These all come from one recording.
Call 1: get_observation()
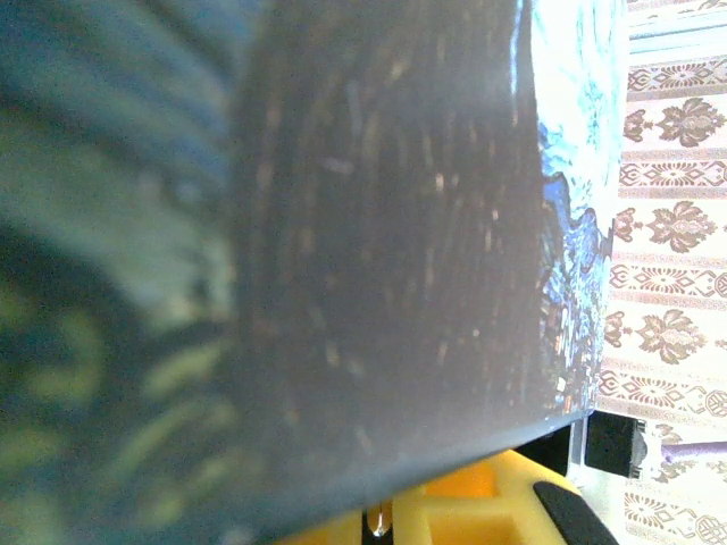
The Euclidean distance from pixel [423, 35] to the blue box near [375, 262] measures 1.2 in.
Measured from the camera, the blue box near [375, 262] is 2.2 in away.
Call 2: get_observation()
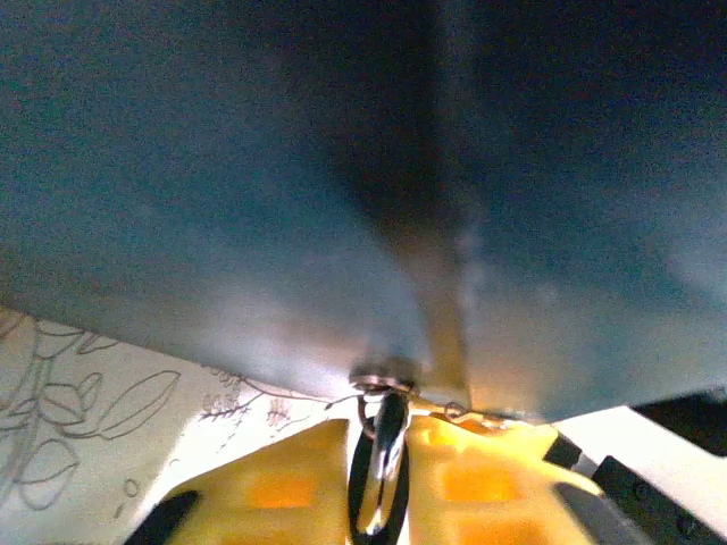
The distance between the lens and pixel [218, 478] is 2.6 in.
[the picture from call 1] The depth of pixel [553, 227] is 3.5 in.
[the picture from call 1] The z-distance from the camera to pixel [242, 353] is 1.8 in.
